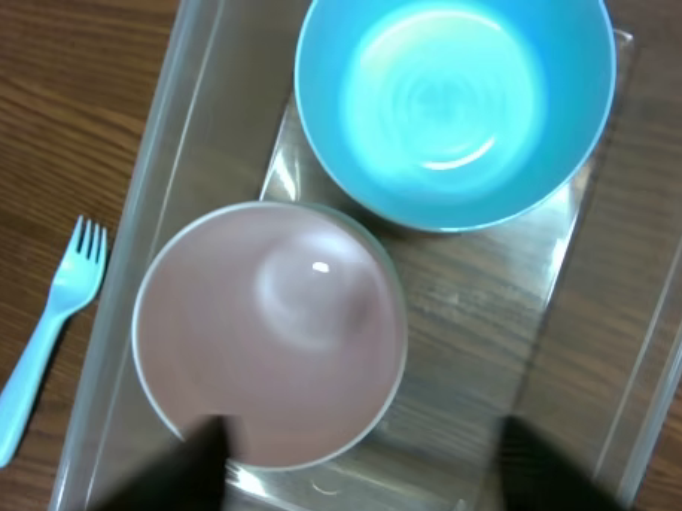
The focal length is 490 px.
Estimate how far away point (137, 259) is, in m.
0.169
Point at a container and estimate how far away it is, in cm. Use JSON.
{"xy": [557, 298], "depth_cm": 24.7}
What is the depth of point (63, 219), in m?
0.269
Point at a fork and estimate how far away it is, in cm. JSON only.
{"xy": [81, 270], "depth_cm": 26.4}
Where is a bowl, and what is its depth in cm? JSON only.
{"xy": [454, 90], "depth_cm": 22.3}
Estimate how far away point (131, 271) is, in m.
0.168
